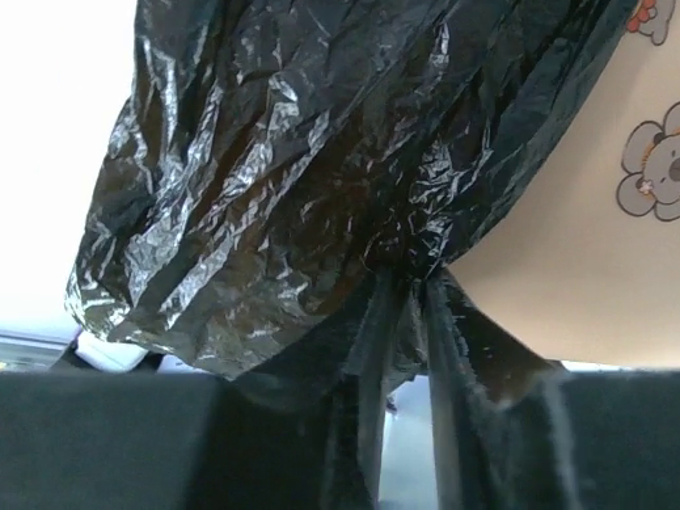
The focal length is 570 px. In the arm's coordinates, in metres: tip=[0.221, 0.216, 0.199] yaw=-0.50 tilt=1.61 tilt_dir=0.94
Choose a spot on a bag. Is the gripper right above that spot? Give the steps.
Bag: pixel (380, 19)
Going straight down, the gripper lands at: (568, 301)
Offset right in the picture ≈ 0.063 m (as if seen from straight overhead; perspective puts the point's pixel left of the landing spot)
Offset up in the picture ≈ 0.005 m
Picture right, in the arm's axes = (cos(yaw), sin(yaw)) = (cos(-0.50), sin(-0.50)) = (0.878, -0.479)
Picture up, in the arm's axes = (-sin(yaw), cos(yaw)) = (0.479, 0.878)
Move = offset right * picture right + offset up * picture up = 0.063 * (0.878, -0.479) + 0.005 * (0.479, 0.878) = (0.058, -0.026) m
Goal = tip + move = (0.221, 0.216) + (0.058, -0.026) = (0.279, 0.190) m
Distance to move = sqrt(0.058^2 + (-0.026)^2) = 0.064 m
Lined up (within 0.02 m)? 0.064 >= 0.02, so no
